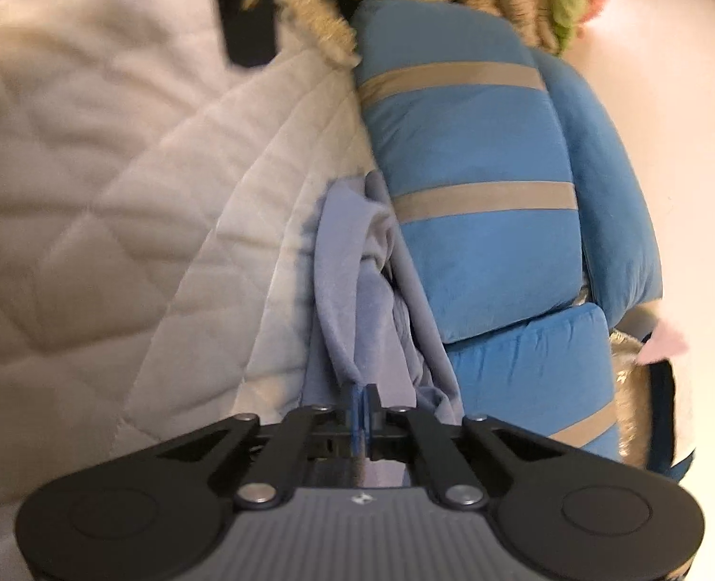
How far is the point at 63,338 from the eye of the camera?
68 mm

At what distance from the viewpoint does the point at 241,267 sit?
155 millimetres

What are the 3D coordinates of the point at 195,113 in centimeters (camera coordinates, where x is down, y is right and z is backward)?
(-8.7, -7.8, -14.2)

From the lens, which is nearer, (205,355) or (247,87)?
(205,355)

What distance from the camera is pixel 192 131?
0.456 feet

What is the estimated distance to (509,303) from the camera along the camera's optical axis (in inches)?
18.77

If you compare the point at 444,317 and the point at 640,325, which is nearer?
the point at 444,317

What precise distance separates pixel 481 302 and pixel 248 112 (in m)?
0.385

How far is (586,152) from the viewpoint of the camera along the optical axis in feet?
1.752

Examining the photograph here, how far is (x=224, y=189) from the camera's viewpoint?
157mm

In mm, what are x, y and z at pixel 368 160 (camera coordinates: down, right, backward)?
(-179, 15, -462)

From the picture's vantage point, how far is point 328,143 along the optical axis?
34.2 centimetres

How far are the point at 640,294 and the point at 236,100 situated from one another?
784 millimetres

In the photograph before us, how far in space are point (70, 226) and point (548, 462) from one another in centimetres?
13.6

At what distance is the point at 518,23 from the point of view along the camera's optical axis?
0.526 metres

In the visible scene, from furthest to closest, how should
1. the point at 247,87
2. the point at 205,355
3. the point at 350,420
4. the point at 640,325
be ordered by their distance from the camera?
the point at 640,325 > the point at 247,87 > the point at 205,355 > the point at 350,420

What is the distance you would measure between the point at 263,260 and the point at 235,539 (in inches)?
5.81

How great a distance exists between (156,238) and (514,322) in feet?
1.611

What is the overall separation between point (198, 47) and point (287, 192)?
0.372ft

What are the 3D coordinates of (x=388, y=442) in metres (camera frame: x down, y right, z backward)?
(0.041, 0.008, -0.089)

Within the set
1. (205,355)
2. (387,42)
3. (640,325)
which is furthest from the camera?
(640,325)

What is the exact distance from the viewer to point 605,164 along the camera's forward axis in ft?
1.736

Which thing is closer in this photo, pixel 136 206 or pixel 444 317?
pixel 136 206
